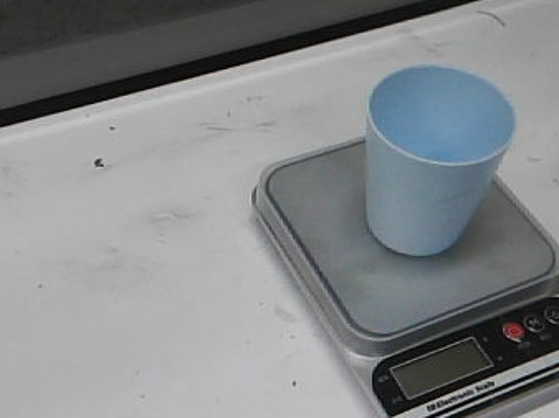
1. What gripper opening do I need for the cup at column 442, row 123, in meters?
Probably around 0.067m.
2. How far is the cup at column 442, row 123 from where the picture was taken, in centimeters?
Estimated at 44.9cm.
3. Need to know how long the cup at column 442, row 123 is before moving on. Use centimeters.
Maybe 9.8cm.
